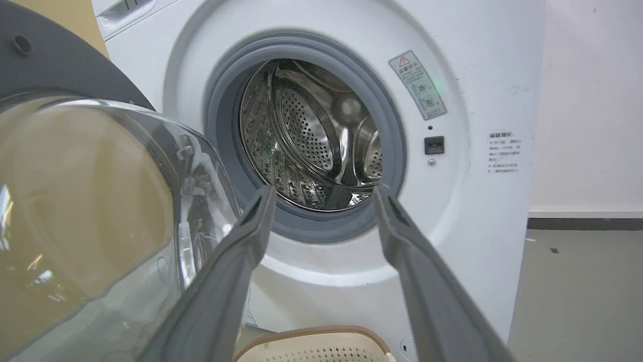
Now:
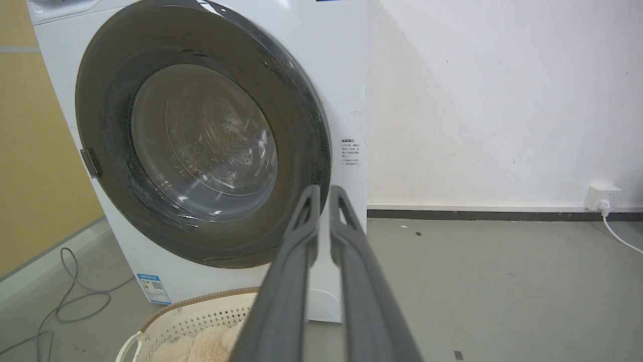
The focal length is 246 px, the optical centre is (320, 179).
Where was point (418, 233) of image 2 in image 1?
[553, 250]
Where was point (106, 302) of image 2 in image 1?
hidden
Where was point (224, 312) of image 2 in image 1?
[315, 351]
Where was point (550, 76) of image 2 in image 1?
out of view
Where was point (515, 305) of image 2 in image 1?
out of view
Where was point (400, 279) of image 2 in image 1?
[539, 317]
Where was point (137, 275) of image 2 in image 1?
hidden
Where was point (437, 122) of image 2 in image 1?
[584, 97]
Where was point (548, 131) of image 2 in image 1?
out of view
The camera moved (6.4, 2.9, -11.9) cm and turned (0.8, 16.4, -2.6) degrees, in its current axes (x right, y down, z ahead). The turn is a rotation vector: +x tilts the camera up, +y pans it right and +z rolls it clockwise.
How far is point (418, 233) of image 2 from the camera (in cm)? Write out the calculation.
Same point in image 1: (553, 250)
Lens distortion: too large to triangulate
Depth by eye ≈ 95.9 cm
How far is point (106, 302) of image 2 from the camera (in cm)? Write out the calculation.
Same point in image 1: hidden, so can't triangulate
Depth by eye ≈ 73.4 cm
